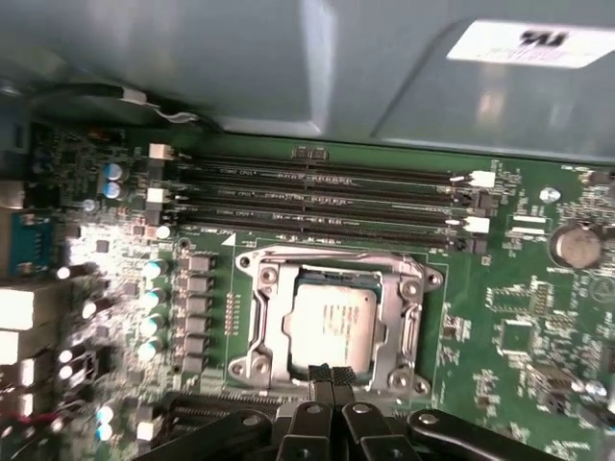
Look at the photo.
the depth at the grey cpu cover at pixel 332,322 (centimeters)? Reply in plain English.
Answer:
I'd estimate 18.5 cm.
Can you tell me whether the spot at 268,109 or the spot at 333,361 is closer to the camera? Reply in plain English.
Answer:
Pretty sure it's the spot at 268,109.
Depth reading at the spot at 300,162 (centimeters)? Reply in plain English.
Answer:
It's roughly 18.7 cm from the lens.
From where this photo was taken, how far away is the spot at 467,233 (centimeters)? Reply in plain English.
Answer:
Looks like 17.5 cm.
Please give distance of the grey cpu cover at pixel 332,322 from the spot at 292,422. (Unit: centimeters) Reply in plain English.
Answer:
Roughly 8.6 cm in a straight line.
